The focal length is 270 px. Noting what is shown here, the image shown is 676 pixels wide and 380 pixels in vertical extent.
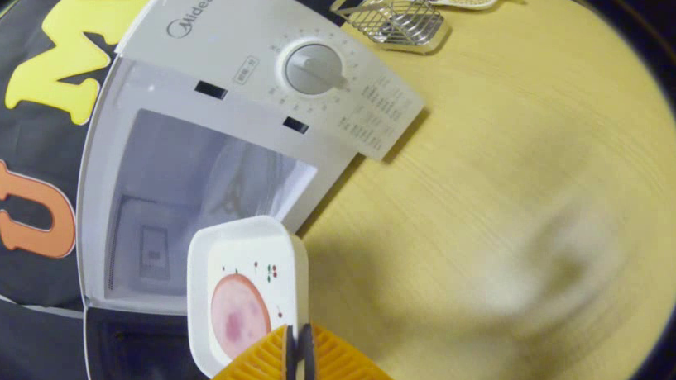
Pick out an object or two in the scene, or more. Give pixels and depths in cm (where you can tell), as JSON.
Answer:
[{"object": "white square plate", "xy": [254, 251], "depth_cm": 17.9}, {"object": "wire basket", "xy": [399, 15]}]

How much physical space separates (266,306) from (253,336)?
0.032 metres

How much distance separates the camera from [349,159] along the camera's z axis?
266 millimetres

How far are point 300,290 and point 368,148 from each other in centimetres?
13.9

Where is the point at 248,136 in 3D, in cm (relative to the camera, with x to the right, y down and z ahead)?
(-7.0, -5.1, 20.3)

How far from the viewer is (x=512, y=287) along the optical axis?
5.48 inches

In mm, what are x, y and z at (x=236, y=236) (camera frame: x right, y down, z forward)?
(-79, 41, 193)

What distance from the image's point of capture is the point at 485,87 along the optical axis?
19.4 centimetres

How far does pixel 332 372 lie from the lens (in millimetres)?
83

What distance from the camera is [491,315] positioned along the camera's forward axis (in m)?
0.141

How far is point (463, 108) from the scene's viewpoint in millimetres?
207

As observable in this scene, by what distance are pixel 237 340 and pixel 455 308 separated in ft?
0.559

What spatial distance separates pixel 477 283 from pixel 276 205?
8.95 inches

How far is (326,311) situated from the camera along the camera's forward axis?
0.244m

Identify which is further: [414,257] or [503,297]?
[414,257]

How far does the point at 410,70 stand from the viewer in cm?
25.9

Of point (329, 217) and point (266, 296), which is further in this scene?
point (329, 217)

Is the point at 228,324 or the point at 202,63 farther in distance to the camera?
the point at 228,324
